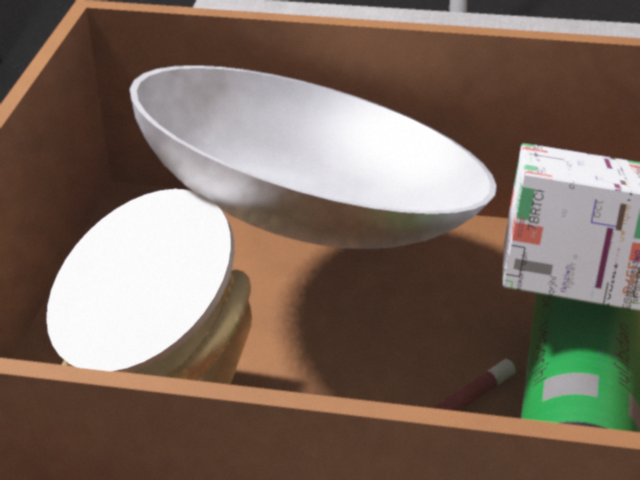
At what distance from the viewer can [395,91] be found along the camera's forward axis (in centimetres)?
75.6

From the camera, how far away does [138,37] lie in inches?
30.22

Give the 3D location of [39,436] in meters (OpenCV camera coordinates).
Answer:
(-0.110, 0.077, 0.540)

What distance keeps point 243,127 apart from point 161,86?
0.056 metres

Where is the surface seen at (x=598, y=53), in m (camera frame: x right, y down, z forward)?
(0.145, -0.097, 0.718)

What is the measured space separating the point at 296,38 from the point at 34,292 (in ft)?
0.641

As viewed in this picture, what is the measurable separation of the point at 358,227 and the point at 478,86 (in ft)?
0.612

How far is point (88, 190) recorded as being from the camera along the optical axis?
0.794 meters

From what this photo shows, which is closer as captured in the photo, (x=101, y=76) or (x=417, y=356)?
(x=417, y=356)

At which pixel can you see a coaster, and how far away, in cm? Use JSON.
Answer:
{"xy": [141, 282], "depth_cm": 59.8}

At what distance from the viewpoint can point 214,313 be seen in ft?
2.081

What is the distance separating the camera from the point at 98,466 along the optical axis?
544mm

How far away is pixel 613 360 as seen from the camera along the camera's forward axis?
24.32 inches

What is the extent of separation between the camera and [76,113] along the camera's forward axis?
763mm

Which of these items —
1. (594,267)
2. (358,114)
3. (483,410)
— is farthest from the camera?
(358,114)

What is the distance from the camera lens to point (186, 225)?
605 millimetres

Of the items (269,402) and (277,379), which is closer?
(269,402)

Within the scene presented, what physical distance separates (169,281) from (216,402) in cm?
9.4
